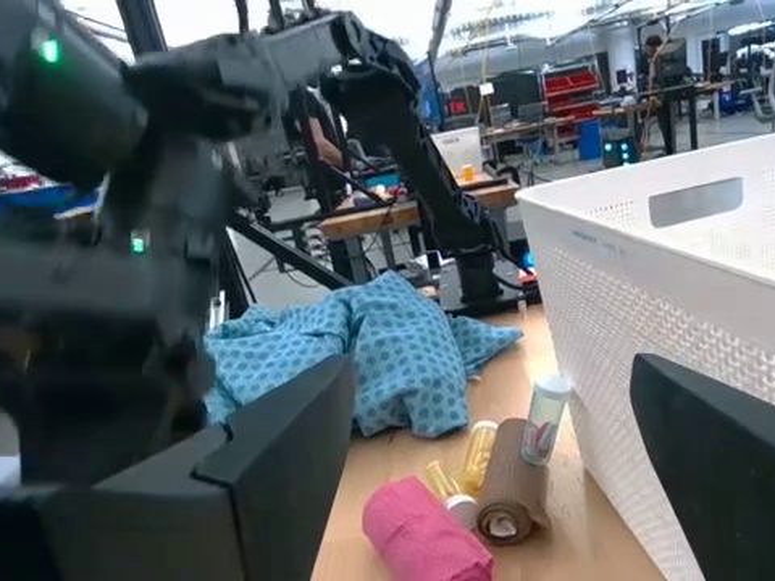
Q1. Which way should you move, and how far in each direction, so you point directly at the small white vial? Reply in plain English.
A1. Move 0.051 m to the right and 0.150 m down to align with the small white vial.

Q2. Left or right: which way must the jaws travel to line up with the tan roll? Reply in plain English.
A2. My answer: right.

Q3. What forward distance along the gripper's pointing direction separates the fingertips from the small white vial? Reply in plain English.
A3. 0.198 m more.

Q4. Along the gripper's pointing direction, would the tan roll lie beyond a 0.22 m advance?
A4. no

